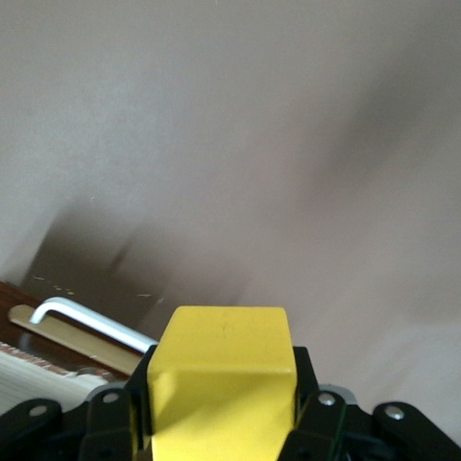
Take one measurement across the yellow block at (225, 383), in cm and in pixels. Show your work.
Physical size ≈ 5.1 cm
Endpoints: (149, 383), (296, 383)
Size in pixels = 296 − 149 = 147 px
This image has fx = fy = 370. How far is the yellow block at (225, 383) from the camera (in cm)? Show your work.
Distance from the camera = focal length × physical size / size in pixels = 370 × 5.1 / 147 = 12.8 cm
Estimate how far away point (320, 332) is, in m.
0.575
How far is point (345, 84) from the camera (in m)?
0.456
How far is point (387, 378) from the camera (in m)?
0.616
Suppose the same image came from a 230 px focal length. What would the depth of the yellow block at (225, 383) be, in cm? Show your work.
Distance from the camera = focal length × physical size / size in pixels = 230 × 5.1 / 147 = 8.0 cm
